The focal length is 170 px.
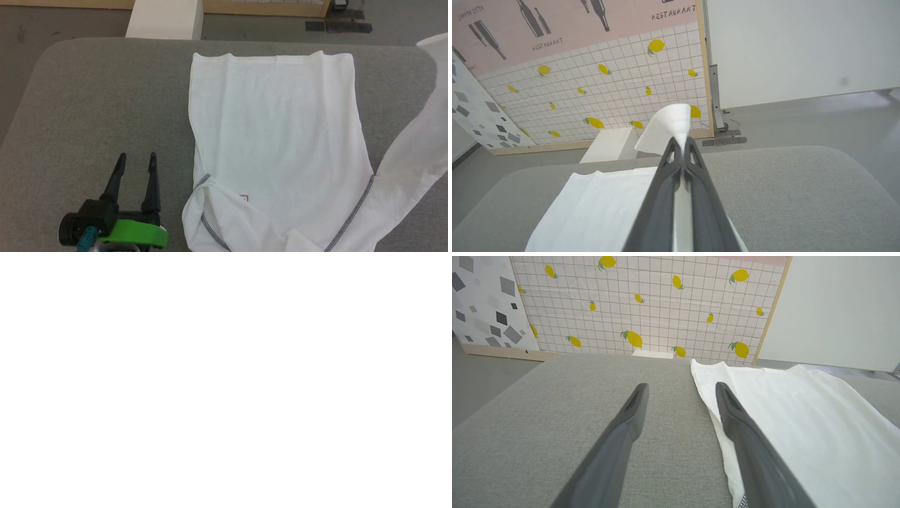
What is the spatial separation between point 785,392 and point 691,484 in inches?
10.71

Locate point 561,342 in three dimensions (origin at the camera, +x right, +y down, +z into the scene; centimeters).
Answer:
(-65.9, -19.6, 97.9)

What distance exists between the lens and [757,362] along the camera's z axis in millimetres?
1151

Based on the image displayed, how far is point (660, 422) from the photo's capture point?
0.863ft

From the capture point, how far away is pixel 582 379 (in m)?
0.35

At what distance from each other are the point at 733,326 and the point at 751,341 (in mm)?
133

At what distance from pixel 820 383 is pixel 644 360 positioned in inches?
16.44

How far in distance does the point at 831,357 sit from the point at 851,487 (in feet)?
4.18

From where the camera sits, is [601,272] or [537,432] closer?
[537,432]

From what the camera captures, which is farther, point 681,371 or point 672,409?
point 681,371

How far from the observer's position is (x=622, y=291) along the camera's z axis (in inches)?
31.98

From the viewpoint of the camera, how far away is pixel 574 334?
0.95 meters

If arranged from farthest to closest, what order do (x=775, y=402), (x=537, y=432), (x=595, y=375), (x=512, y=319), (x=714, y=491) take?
1. (x=512, y=319)
2. (x=595, y=375)
3. (x=775, y=402)
4. (x=537, y=432)
5. (x=714, y=491)

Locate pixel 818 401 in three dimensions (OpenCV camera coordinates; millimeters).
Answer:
(282, 48, 330)

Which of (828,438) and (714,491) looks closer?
(714,491)

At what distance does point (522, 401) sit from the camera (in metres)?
0.29

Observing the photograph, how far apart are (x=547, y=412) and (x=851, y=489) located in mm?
437

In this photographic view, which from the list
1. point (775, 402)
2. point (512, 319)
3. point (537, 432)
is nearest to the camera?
point (537, 432)

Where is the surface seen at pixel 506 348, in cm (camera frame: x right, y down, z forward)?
(-104.4, -17.2, 101.7)

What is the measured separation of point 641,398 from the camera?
0.10m

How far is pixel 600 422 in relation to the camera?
0.26 m

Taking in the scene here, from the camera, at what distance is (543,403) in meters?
0.29

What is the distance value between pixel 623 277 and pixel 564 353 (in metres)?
0.58
